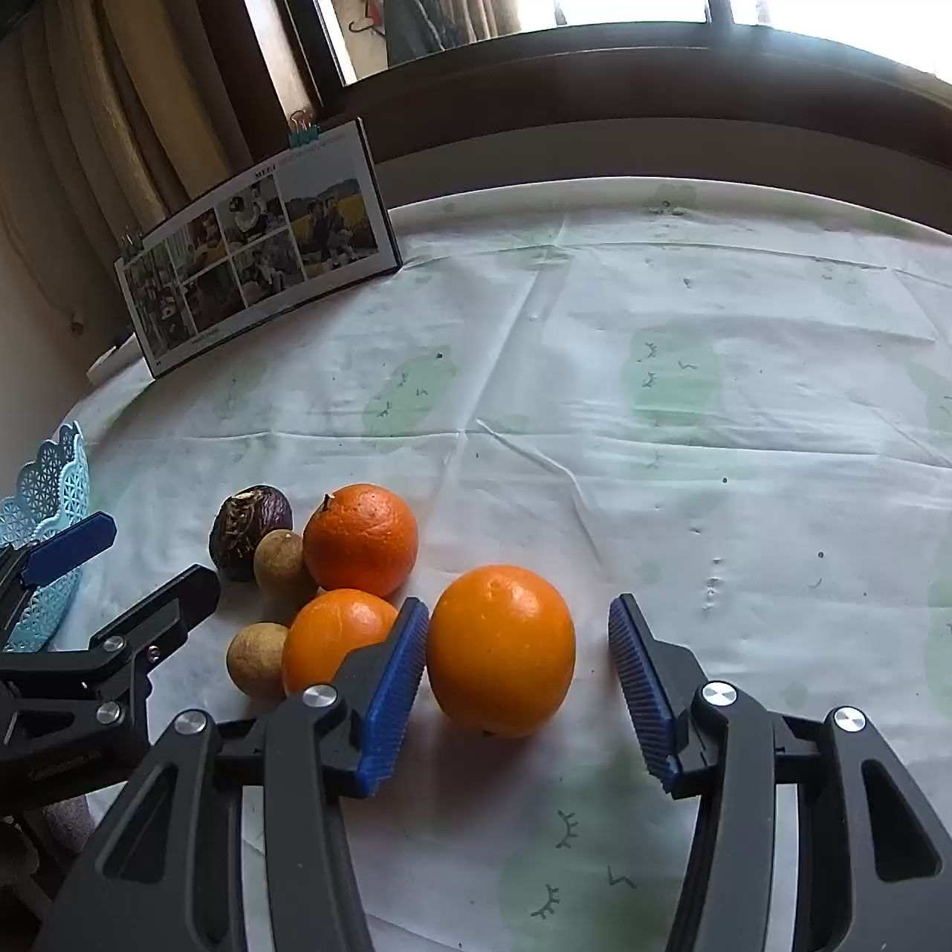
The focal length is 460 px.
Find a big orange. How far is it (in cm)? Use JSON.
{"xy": [500, 629], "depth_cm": 9.8}
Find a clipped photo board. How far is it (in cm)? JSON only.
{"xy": [293, 230], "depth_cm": 30.3}
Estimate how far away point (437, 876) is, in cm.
8.8
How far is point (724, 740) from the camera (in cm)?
6.3
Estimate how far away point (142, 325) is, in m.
0.322
